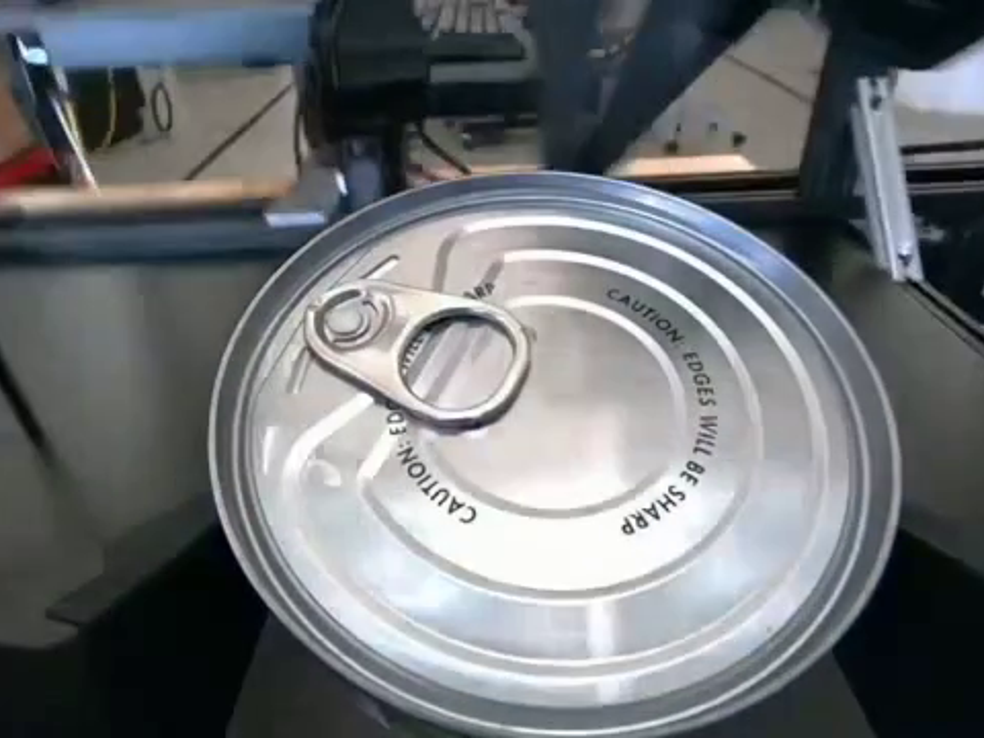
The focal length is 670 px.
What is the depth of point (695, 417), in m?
0.090
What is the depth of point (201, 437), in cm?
32.4
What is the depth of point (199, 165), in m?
3.186
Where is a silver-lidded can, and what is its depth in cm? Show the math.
Position in the image: (575, 562)
Edge pixels: (212, 454), (896, 454)
Size in the image = 896 - 212 = 684 px
Physical size: about 8.7 cm
Distance from the camera = focal length * physical size / size in the image = 670 * 8.7 / 684 = 8.5 cm
